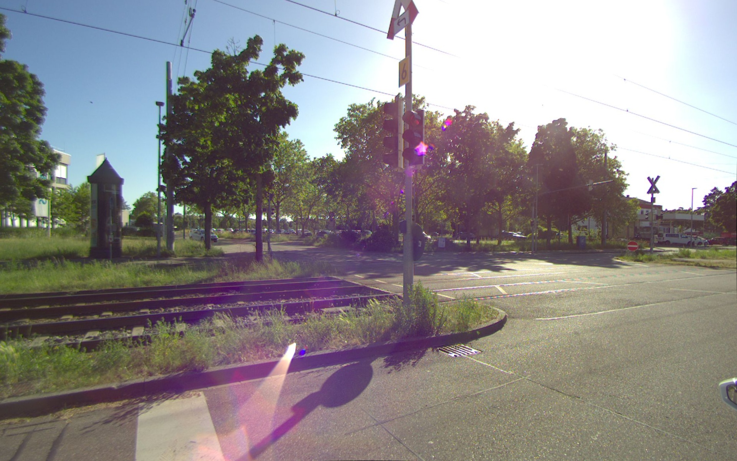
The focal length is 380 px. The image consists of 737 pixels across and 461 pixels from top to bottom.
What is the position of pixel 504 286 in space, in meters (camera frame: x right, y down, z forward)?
(3.75, 1.42, 10.59)

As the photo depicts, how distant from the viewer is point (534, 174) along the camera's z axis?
133ft

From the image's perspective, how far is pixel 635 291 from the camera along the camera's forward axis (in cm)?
1009

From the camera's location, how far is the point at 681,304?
820cm

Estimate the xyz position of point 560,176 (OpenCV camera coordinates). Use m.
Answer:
(19.96, -5.75, 39.96)

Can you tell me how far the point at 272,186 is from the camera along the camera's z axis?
46.3 ft

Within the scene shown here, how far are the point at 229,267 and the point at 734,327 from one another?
12474 mm

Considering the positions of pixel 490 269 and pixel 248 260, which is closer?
pixel 248 260

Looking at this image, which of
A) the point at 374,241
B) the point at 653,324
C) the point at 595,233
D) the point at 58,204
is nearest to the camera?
the point at 653,324

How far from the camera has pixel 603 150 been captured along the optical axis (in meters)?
47.9

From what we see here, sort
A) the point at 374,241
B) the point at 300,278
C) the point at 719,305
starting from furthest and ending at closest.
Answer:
the point at 374,241 > the point at 300,278 > the point at 719,305

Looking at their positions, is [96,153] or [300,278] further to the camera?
[96,153]

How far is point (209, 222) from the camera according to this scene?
2580 cm

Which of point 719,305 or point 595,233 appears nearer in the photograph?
point 719,305

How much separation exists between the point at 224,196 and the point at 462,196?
19413mm

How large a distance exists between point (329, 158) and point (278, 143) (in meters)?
20.7

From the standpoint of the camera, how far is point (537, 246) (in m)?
40.3

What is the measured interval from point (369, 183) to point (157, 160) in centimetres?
2399

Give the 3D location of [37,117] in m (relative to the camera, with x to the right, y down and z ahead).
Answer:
(-18.53, -6.17, 20.96)

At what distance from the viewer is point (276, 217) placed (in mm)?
55635

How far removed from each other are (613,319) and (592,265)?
1236 centimetres

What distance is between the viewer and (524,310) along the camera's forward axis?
7.28 metres

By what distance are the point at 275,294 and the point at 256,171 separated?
17.8 ft
